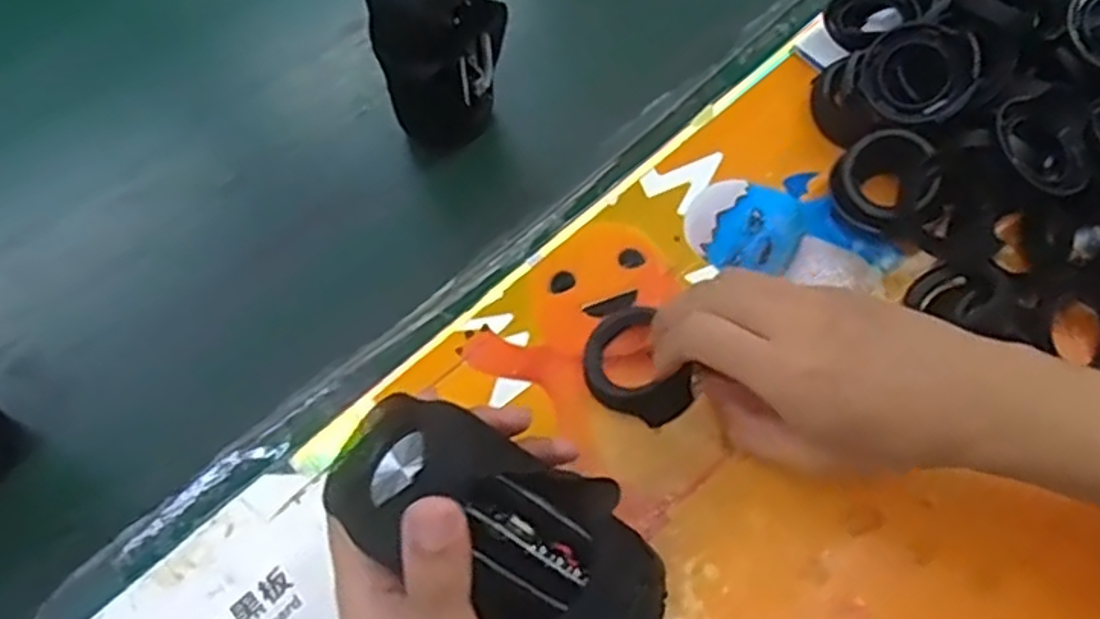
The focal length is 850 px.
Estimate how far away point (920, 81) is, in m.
0.502
